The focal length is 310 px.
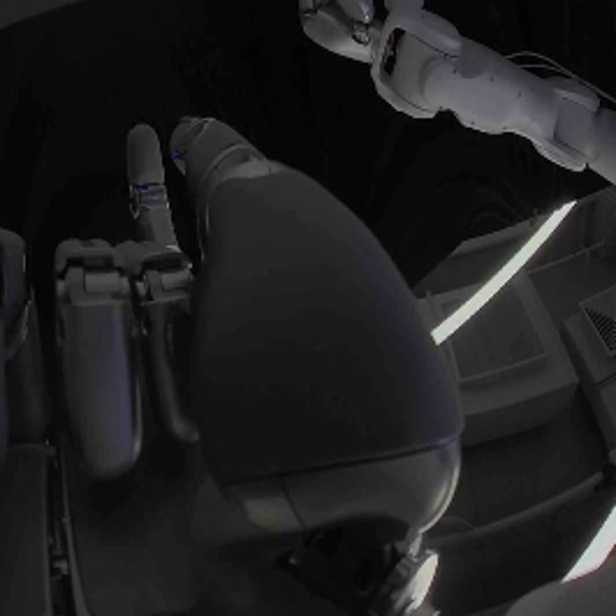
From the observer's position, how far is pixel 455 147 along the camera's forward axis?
1125mm

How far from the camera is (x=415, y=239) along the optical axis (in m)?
1.326

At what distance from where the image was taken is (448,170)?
1.175m

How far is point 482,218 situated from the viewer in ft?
4.646

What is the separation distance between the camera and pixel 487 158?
1.211m

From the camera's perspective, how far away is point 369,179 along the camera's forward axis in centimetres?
107.4

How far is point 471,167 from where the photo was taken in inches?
47.51

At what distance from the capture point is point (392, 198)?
1151 millimetres

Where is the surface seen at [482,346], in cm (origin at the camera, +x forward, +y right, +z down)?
(239.1, 138.7, 29.5)

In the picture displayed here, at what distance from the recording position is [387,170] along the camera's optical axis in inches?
42.46
